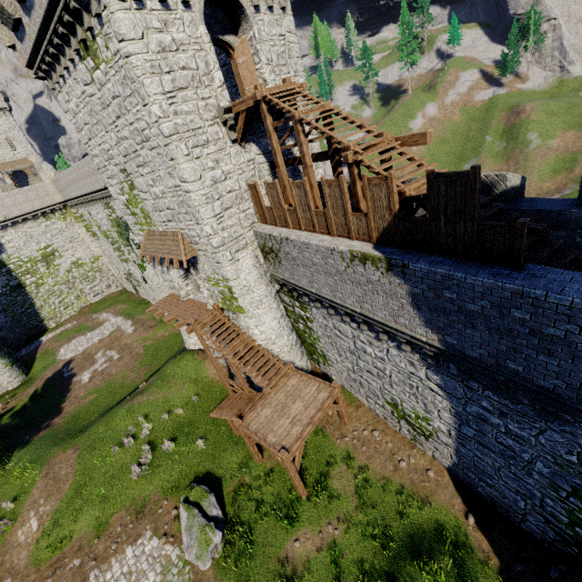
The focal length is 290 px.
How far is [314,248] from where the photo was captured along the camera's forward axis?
11.3 metres

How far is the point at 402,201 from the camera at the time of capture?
8.41 meters

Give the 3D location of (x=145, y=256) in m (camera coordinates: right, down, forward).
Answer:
(-14.58, -3.41, 29.06)

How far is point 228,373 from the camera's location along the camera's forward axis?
21312 millimetres

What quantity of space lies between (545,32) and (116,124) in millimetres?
84605

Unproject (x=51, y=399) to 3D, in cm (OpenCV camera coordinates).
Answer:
(-2060, 934, 2502)

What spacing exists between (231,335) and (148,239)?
8.03m

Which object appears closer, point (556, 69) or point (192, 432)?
point (192, 432)

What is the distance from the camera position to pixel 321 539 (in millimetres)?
11773

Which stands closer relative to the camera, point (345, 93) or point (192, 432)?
point (192, 432)

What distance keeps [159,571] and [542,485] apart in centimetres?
1499

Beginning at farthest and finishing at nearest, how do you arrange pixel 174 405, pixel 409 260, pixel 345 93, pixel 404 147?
pixel 345 93 → pixel 174 405 → pixel 404 147 → pixel 409 260

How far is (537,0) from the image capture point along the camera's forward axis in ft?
185

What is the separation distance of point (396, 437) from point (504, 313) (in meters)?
10.1

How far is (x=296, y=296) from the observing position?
1630 centimetres

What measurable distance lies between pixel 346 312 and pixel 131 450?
15.8 metres

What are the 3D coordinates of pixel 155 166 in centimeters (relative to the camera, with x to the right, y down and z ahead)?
(-626, -576, 1349)

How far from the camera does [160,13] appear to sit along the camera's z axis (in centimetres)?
1080

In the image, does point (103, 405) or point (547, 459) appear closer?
point (547, 459)

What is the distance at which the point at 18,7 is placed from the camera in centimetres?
1262

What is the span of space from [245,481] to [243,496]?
63cm

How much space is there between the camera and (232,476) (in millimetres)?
14961

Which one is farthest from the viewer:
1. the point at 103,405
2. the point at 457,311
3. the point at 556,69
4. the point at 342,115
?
the point at 556,69
